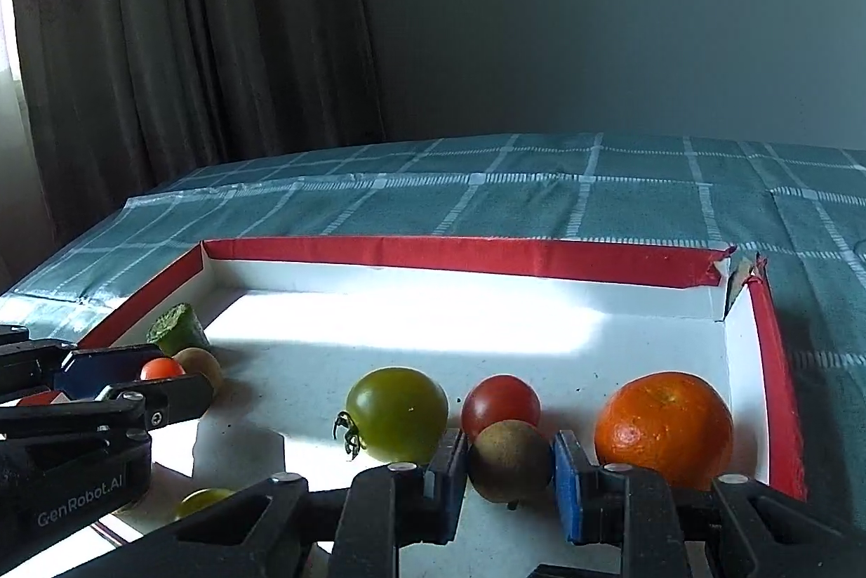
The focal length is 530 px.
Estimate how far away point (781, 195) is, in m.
0.357
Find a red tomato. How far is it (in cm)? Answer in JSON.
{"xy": [500, 398], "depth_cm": 17.6}
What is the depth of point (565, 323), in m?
0.240
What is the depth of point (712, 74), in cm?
87.3
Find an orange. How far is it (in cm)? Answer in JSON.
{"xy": [668, 423], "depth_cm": 14.5}
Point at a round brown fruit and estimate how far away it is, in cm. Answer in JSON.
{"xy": [508, 458], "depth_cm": 13.2}
